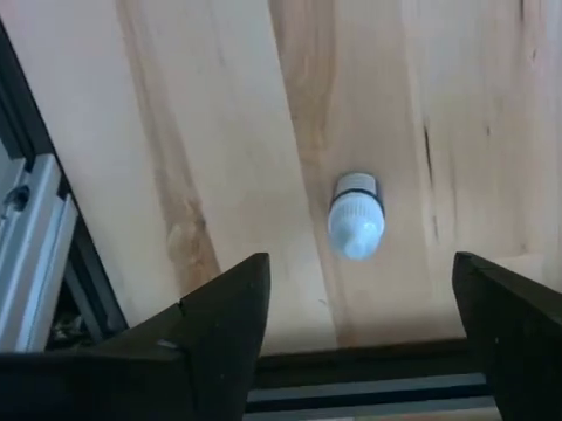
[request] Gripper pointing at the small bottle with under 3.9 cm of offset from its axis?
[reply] Yes
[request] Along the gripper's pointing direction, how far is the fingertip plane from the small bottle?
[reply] ~0.9 cm
